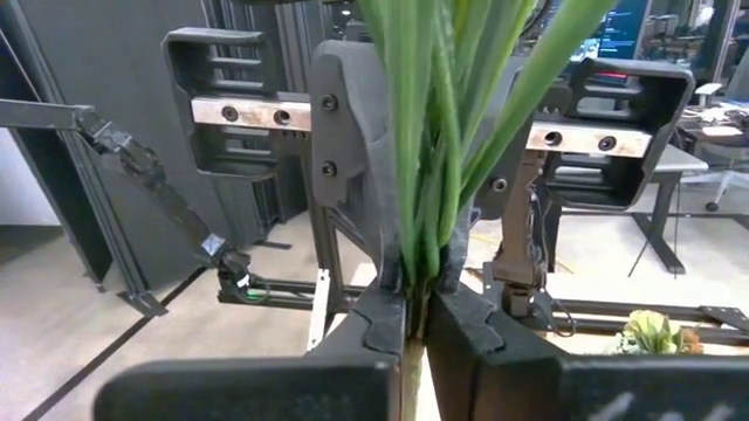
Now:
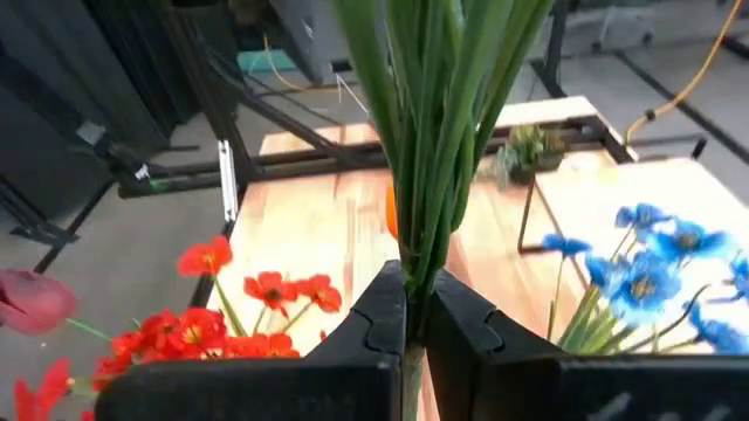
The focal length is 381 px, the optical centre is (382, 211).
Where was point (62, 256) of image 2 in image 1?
[148, 327]
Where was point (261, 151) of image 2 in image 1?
[354, 278]
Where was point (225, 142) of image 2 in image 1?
[325, 270]
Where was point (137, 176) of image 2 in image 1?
[239, 284]
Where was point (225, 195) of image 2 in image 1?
[312, 321]
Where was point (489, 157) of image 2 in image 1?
[605, 337]
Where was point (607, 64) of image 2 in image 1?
[724, 226]
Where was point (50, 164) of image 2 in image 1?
[168, 241]
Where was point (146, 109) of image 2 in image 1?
[256, 206]
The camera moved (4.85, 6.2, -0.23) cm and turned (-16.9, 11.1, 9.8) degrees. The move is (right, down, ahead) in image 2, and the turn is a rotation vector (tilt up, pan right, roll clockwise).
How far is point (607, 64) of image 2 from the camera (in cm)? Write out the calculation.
Match in image 1: (724, 226)
Lens distortion: small
With the camera's turn undone = (724, 226) rotated by (16.9, -11.1, -9.8) degrees = (611, 69)
Disparity in y = 69 - 64 = 5 px, too small to triangulate
Estimated depth ≈ 273.1 cm
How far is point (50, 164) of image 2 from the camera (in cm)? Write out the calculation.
Match in image 1: (168, 241)
Lens distortion: small
With the camera's turn undone = (168, 241) rotated by (16.9, -11.1, -9.8) degrees = (55, 173)
Disparity in y = 173 - 164 = 9 px, too small to triangulate
Estimated depth ≈ 206.9 cm
